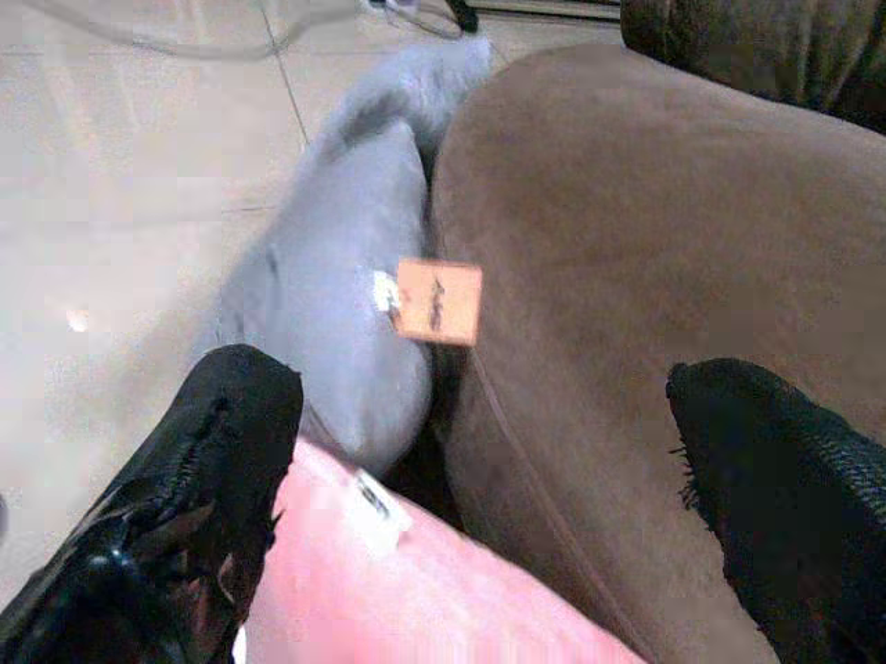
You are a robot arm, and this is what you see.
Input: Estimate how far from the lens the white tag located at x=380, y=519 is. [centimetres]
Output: Somewhere near 23.6cm.
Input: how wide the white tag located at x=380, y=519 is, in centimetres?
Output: My estimate is 2.9cm.
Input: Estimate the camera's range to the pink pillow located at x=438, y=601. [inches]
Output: About 8.4in from the camera.
